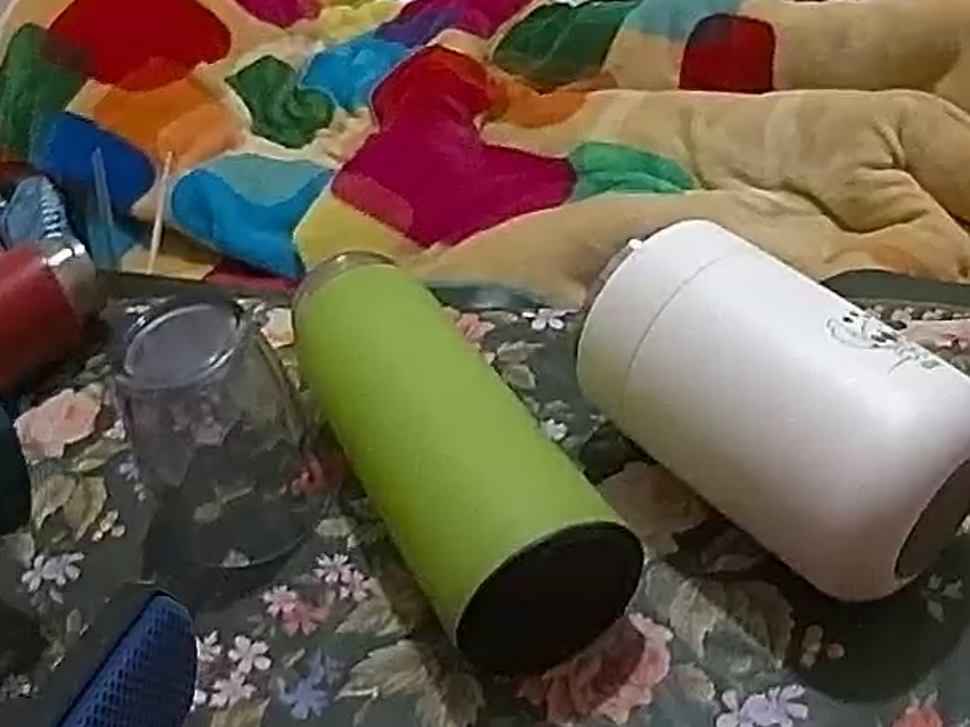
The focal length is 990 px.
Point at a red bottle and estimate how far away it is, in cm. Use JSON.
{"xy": [21, 310], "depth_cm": 41.3}
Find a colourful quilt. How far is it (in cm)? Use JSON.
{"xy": [313, 72], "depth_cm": 90.3}
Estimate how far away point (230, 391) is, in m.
0.32
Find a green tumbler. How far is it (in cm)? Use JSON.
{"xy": [509, 539], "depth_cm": 27.6}
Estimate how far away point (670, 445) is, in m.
0.33
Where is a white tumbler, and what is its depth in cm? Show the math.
Position in the image: (784, 402)
Edges: (707, 502), (852, 306)
Size in the image = √((852 - 707)² + (502 - 306)²) = 244 px
Physical size ≈ 8.0 cm
Depth = focal length × physical size / size in the image = 990 × 8.0 / 244 = 32.5 cm
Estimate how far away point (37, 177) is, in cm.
73.5
